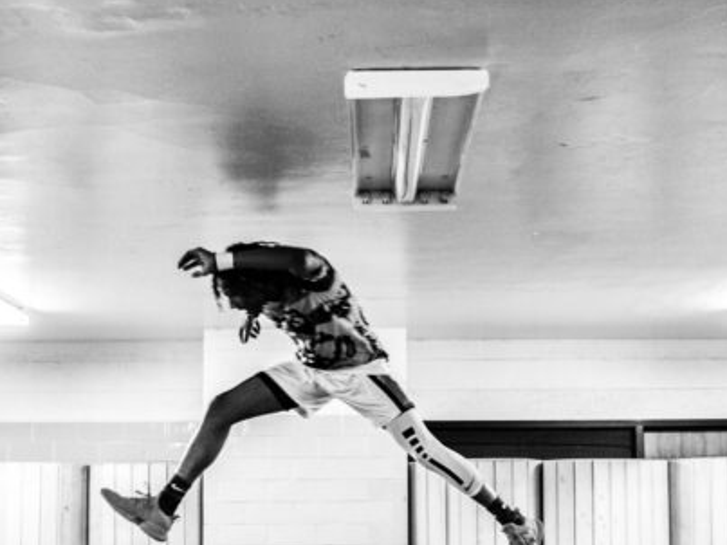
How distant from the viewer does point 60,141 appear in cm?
356

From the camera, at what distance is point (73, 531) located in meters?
7.20

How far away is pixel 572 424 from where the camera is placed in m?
7.88

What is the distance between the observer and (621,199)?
428 centimetres

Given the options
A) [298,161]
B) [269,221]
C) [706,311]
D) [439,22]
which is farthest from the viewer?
[706,311]

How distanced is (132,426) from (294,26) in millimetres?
5693

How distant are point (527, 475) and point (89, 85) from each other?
4.93m

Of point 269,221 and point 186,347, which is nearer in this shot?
point 269,221

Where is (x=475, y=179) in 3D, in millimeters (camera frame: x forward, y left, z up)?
(4012, -422, 342)

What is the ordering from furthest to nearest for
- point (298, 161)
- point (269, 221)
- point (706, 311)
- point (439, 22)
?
1. point (706, 311)
2. point (269, 221)
3. point (298, 161)
4. point (439, 22)

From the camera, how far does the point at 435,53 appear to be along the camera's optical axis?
9.38ft

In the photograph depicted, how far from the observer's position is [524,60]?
2925 mm

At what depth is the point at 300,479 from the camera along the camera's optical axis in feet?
23.6

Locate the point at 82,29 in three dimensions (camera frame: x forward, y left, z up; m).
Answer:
(2.72, 0.71, 0.60)

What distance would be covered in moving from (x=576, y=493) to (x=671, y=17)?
5.01 metres

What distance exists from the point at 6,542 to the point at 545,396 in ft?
13.4

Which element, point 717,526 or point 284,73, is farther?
point 717,526

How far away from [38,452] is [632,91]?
6060 mm

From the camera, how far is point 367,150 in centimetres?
355

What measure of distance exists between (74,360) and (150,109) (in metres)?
5.12

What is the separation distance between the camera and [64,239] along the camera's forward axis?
16.0 ft

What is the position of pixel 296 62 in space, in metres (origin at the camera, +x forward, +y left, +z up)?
(2.93, 0.18, 0.56)
